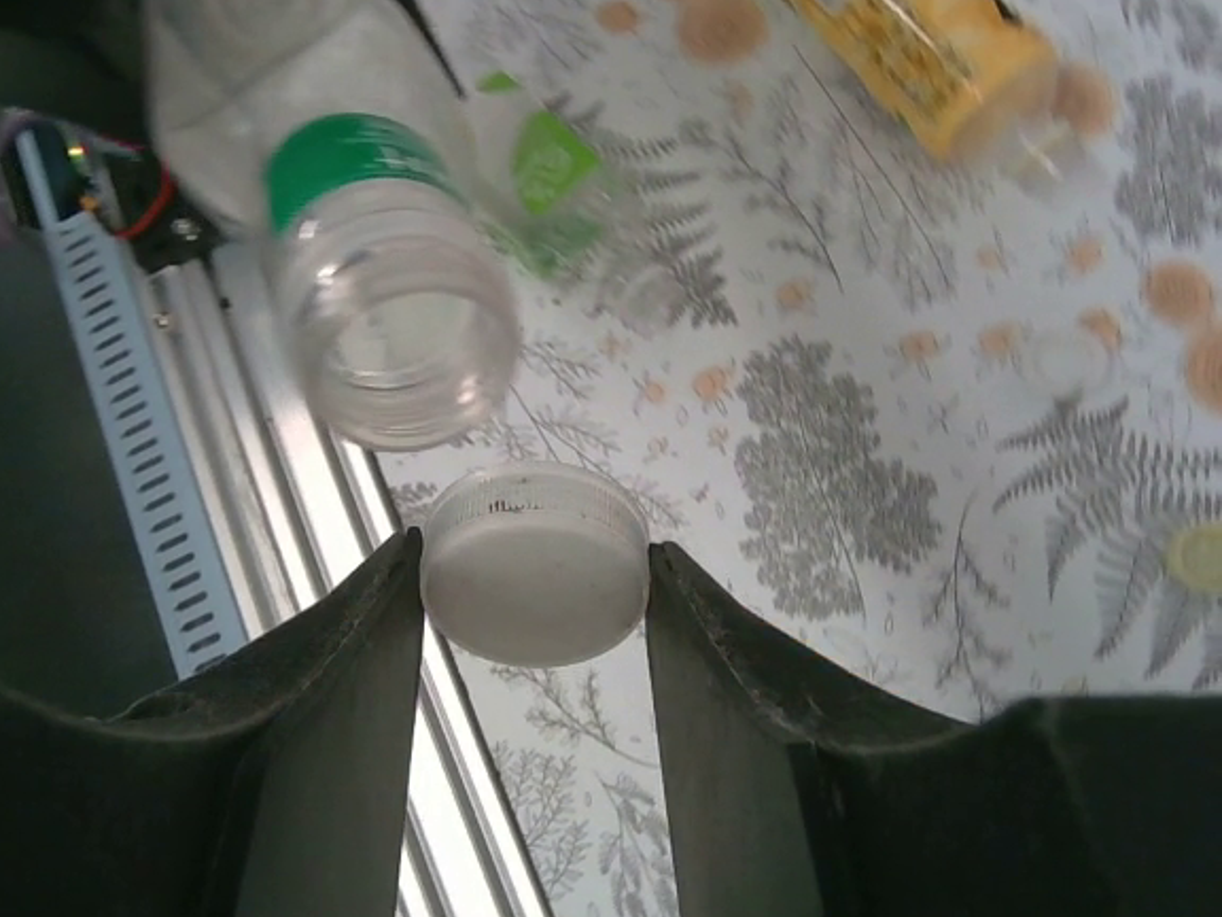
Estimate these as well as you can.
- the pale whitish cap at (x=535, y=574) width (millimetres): 37
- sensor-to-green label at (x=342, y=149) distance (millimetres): 146
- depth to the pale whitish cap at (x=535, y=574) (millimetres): 135
